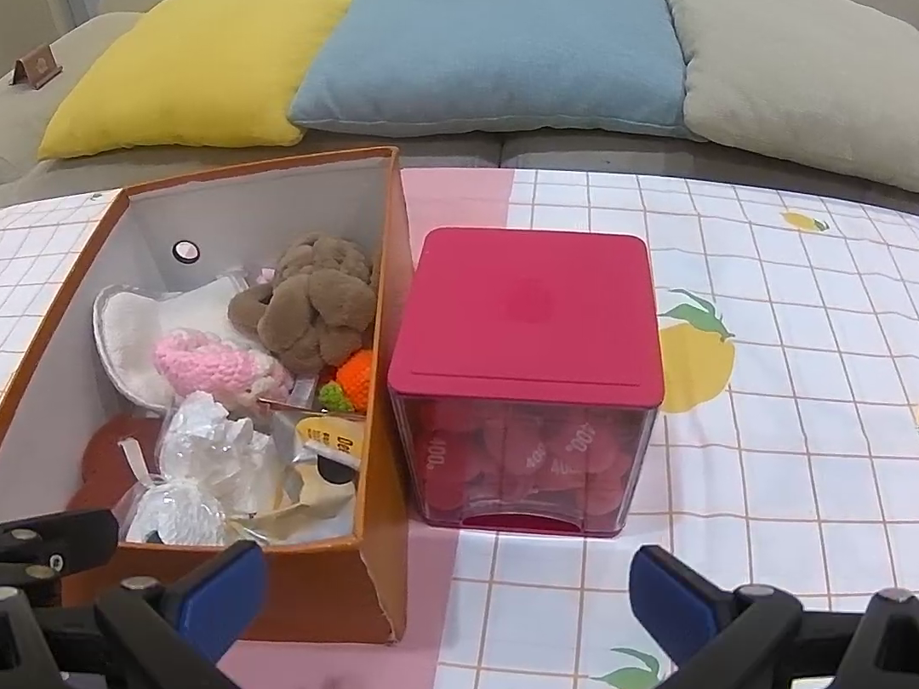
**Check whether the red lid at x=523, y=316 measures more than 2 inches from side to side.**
Yes.

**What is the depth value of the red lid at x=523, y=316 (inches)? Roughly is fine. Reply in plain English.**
The distance between the camera and the red lid at x=523, y=316 comes out to 11 inches.

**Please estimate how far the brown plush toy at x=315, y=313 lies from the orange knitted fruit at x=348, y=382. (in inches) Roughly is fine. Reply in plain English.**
The brown plush toy at x=315, y=313 and the orange knitted fruit at x=348, y=382 sit about 2 inches from each other.

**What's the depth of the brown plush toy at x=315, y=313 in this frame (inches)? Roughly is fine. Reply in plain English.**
The brown plush toy at x=315, y=313 has a depth from the camera of 15 inches.

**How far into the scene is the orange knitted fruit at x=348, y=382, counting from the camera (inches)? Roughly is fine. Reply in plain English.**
The z-distance from the camera to the orange knitted fruit at x=348, y=382 is 15 inches.

